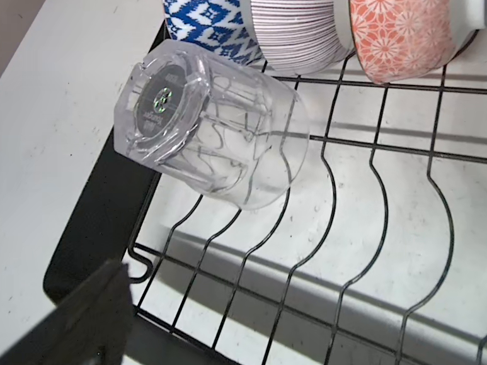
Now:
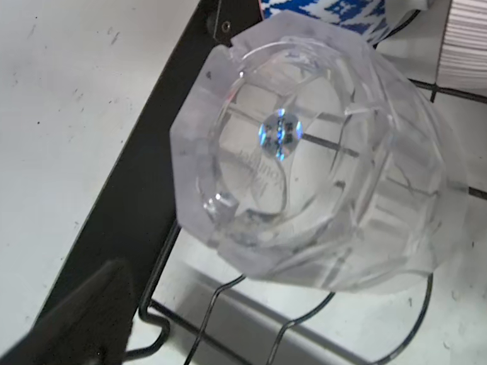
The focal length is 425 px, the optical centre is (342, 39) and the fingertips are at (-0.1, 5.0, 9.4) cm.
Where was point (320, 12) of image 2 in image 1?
[205, 40]
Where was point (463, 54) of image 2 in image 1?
[272, 49]
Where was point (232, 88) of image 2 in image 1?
[143, 83]
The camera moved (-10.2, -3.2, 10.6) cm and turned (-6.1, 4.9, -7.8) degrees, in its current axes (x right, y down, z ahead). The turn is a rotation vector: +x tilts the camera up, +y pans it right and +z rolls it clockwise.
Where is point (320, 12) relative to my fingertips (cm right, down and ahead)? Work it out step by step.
Match in image 1: (205, 40)
Lens distortion: small
With the camera's turn undone = (205, 40) rotated by (6.1, -4.9, 7.8) degrees = (167, -28)
Shift in x = 167 - 320 = -153 px
Pixels from centre = 167 - 342 = -175 px
Depth = (focal length · move right - pixels from centre · move ahead) / shift = (425 · (-10.2) - (-175) · 10.6) / (-153) = (-4335 - (-1855)) / (-153) = -2480 / (-153) = 16.2 cm
Right of the camera = (x - centre x) · depth / focal length = (320 - 342) · 16.2 / 425 = -0.8 cm
Down from the camera = (y - centre y) · depth / focal length = (12 - 39) · 16.2 / 425 = -1.0 cm
Offset = (right, down, depth) - fingertips = (-0.8, -1.0, 16.2) - (-0.1, 5.0, 9.4) = (-0.7, -6.0, 6.8) cm
Is that point where the fingertips would close? no
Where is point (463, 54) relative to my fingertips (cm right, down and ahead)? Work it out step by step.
Match in image 1: (272, 49)
Lens distortion: small
With the camera's turn undone = (272, 49) rotated by (6.1, -4.9, 7.8) degrees = (236, -9)
Shift in x = 236 - 463 = -227 px
Pixels from centre = 236 - 342 = -106 px
Depth = (focal length · move right - pixels from centre · move ahead) / shift = (425 · (-10.2) - (-106) · 10.6) / (-227) = (-4335 - (-1123.6)) / (-227) = -3211.4 / (-227) = 14.1 cm
Right of the camera = (x - centre x) · depth / focal length = (463 - 342) · 14.1 / 425 = 4.0 cm
Down from the camera = (y - centre y) · depth / focal length = (54 - 39) · 14.1 / 425 = 0.5 cm
Offset = (right, down, depth) - fingertips = (4.0, 0.5, 14.1) - (-0.1, 5.0, 9.4) = (4.1, -4.5, 4.7) cm
Is that point where the fingertips would close? no
